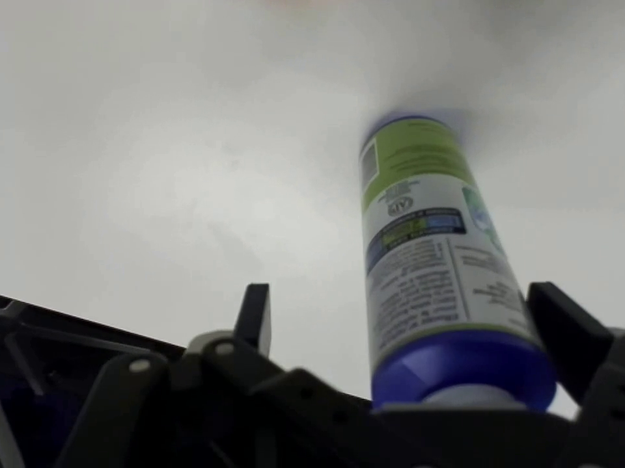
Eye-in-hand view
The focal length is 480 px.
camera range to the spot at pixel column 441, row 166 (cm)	19
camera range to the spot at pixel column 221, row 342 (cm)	12
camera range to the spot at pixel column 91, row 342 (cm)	113
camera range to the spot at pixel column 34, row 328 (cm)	110
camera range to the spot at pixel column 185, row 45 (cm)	22
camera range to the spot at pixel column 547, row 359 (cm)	12
